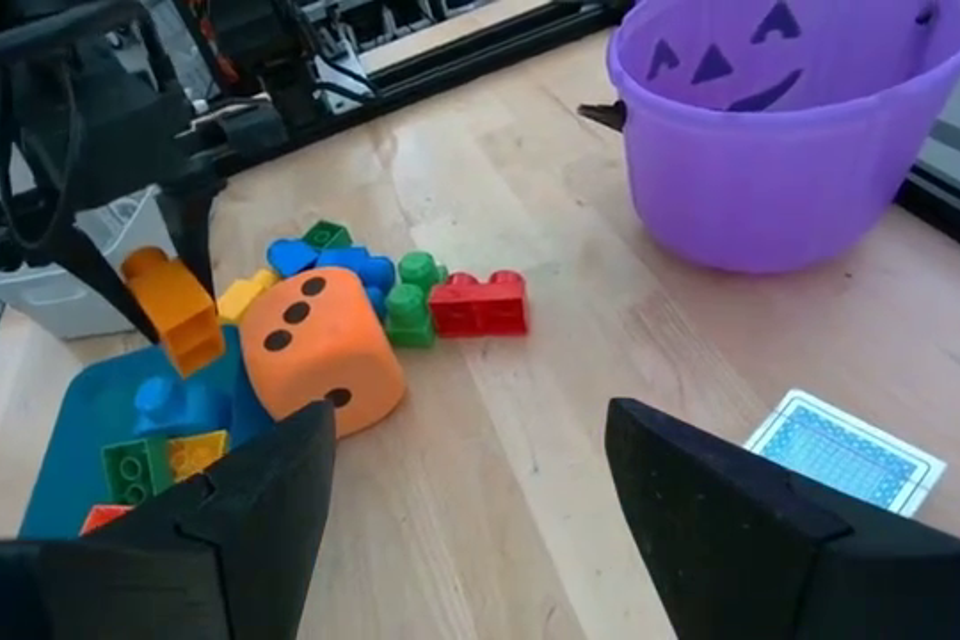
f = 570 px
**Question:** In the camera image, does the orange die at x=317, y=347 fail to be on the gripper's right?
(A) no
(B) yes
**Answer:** B

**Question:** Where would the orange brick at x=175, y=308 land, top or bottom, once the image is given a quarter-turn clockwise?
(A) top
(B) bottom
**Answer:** A

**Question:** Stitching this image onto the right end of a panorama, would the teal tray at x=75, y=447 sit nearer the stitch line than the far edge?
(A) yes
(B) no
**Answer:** A

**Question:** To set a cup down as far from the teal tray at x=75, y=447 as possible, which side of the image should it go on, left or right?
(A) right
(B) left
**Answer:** A

